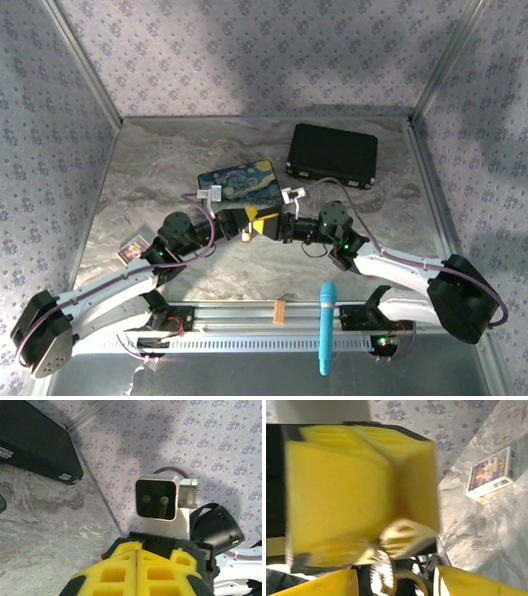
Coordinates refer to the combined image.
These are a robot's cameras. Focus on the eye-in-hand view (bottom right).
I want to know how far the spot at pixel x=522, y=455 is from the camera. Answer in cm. around 46.8 centimetres
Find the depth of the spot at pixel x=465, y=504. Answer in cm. around 54.6 centimetres
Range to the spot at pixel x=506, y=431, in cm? around 54.1 centimetres
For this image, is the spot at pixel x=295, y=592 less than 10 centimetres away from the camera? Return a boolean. true
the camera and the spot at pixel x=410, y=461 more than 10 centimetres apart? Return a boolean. false
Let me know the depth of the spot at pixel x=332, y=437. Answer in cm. around 10.4 centimetres
